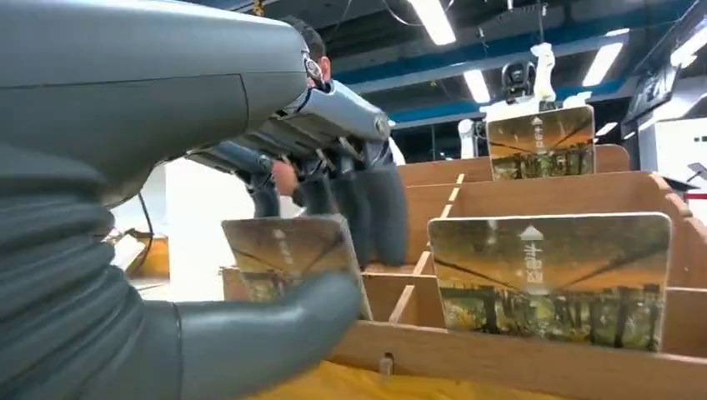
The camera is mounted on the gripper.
Question: Report the depth value at the surface at x=599, y=261. Answer in m. Reply in plain English.
Answer: It's roughly 0.086 m from the lens.

Question: Please give distance of the upright card at pixel x=280, y=251 from the surface at x=534, y=146. Answer in m. Reply in plain English.
Answer: Looks like 0.156 m.

Question: Depth estimate for the upright card at pixel x=280, y=251, please. Answer in m. Reply in plain English.
Answer: 0.128 m from the camera.

Question: Between the surface at x=569, y=283 and the surface at x=373, y=348, what's the distance in m? Reply in plain English.
Answer: Somewhere around 0.065 m.

Question: Length of the straight line joining the surface at x=544, y=254 and the surface at x=599, y=261 in m? Reply in plain English.
Answer: It's about 0.012 m.

Question: Less than 0.21 m between the lens and the surface at x=541, y=230? True or false?
Answer: True.

